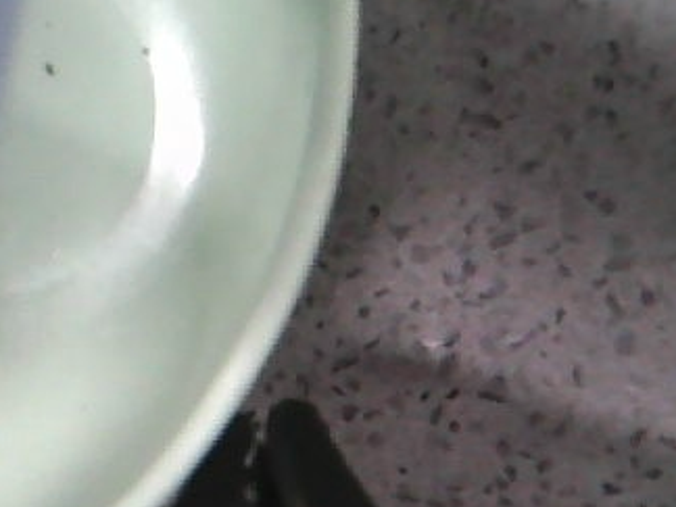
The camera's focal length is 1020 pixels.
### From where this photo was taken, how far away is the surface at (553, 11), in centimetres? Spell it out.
Fourteen centimetres

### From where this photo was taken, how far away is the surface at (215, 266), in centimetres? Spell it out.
Thirteen centimetres

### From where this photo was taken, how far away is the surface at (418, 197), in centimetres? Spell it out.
Fifteen centimetres

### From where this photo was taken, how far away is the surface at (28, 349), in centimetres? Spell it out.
Fourteen centimetres

